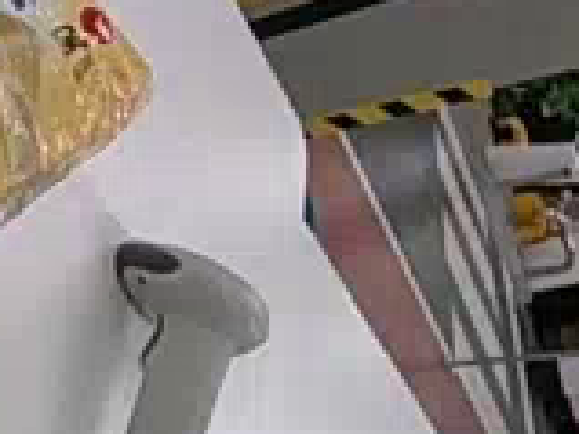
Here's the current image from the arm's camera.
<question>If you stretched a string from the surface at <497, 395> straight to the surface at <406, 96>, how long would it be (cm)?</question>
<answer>485.8 cm.</answer>
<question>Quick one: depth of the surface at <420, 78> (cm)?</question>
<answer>273.8 cm.</answer>
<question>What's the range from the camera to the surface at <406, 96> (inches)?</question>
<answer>109.8 in.</answer>
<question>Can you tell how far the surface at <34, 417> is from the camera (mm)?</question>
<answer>366 mm.</answer>
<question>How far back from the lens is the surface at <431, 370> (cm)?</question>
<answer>517.8 cm.</answer>
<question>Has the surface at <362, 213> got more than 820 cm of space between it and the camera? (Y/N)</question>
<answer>N.</answer>
